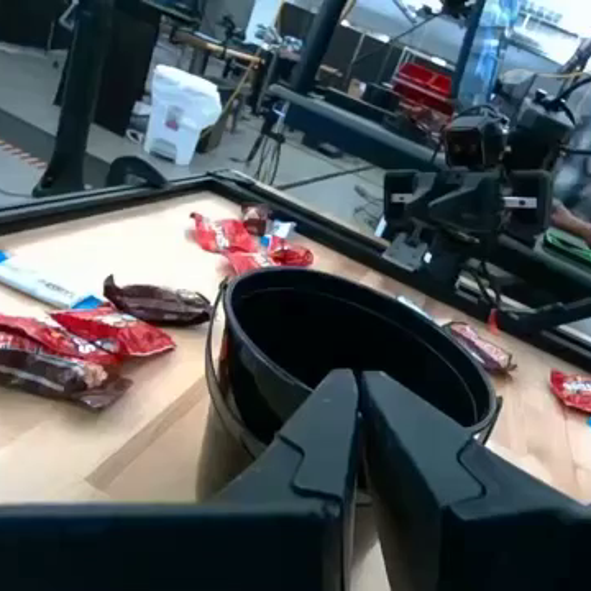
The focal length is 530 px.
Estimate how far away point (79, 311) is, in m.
0.372
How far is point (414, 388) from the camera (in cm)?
32.5
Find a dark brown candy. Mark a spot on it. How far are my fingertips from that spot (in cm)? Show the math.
Where the fingertips would meet: pixel (361, 393), depth ≈ 11.0 cm
Dark brown candy: pixel (9, 358), depth ≈ 30.4 cm
Ahead = object depth - fingertip depth = 30.4 - 11.0 = 19.4 cm
Right of the fingertips ≈ -18.4 cm
Down from the fingertips ≈ 1.4 cm
Straight-line distance = √(ahead² + right² + down²) = √(19.4² + (-18.4)² + 1.4²) = 26.8 cm
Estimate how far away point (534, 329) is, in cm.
72.5
